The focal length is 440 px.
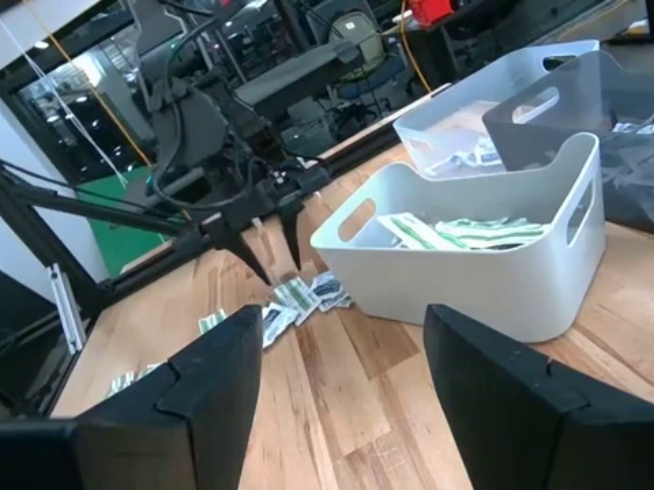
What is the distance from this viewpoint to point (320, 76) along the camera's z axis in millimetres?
1092

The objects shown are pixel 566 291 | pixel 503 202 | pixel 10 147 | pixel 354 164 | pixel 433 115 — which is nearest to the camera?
pixel 566 291

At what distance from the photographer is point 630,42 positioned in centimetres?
317.6

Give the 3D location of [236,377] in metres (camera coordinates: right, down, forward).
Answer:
(-0.016, 0.024, 0.078)

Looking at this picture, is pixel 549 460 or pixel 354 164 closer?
pixel 549 460

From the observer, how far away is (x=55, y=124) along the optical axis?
3246mm

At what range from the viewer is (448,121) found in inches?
22.09

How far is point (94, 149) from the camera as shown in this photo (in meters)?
3.367

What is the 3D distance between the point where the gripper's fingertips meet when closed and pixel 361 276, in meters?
0.237

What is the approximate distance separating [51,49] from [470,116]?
3727 mm

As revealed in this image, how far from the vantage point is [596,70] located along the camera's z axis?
17.49 inches

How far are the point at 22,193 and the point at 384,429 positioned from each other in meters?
0.628

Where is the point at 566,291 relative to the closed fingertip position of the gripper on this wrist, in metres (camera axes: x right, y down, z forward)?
(0.139, 0.010, 0.161)

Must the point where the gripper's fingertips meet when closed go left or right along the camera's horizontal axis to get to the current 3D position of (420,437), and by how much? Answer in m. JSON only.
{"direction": "right", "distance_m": 0.051}

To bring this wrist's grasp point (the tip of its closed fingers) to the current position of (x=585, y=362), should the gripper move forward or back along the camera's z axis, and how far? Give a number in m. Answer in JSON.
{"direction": "forward", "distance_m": 0.154}

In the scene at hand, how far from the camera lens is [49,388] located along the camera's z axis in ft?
1.955

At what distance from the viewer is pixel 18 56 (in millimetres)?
3142

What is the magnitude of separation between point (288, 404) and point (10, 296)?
9.818 feet

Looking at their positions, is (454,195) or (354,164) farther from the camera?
(354,164)

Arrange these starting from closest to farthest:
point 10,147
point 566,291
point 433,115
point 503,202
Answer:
point 566,291, point 503,202, point 433,115, point 10,147

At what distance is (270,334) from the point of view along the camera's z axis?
43.4cm

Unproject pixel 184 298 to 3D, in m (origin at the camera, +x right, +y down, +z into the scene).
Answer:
(-0.205, 0.077, 0.622)

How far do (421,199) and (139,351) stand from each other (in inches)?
15.31

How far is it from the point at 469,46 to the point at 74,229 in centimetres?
321.5

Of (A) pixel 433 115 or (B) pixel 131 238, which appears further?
(B) pixel 131 238

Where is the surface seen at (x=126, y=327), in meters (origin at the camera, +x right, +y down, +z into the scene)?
(-0.297, 0.122, 0.633)

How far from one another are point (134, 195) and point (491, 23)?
11.113ft
